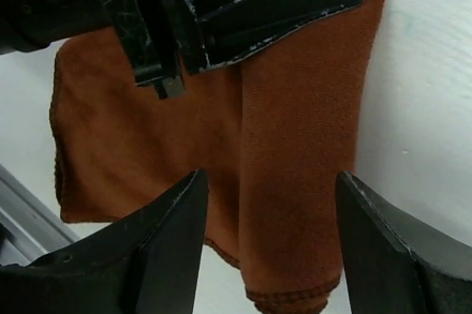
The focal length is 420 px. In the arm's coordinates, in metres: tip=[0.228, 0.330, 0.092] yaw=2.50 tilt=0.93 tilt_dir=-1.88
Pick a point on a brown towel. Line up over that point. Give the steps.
Brown towel: pixel (269, 121)
Where the gripper would land: (308, 170)
Gap right in the image ≈ -0.017 m
Gap up in the image ≈ 0.021 m
Image right, in the arm's axes = (cos(yaw), sin(yaw)) = (cos(2.50), sin(2.50)) = (-0.801, 0.598)
Image up, in the arm's axes = (-sin(yaw), cos(yaw)) = (-0.598, -0.801)
Move = gap right × image right + gap up × image up = -0.017 × (-0.801, 0.598) + 0.021 × (-0.598, -0.801) = (0.001, -0.027) m
Target = tip + move = (0.228, 0.330) + (0.001, -0.027) = (0.229, 0.303) m
Length of the move = √(0.001² + (-0.027)²) = 0.027 m
Lined up before moving (within 0.02 m)? 0.027 ≥ 0.02, so no
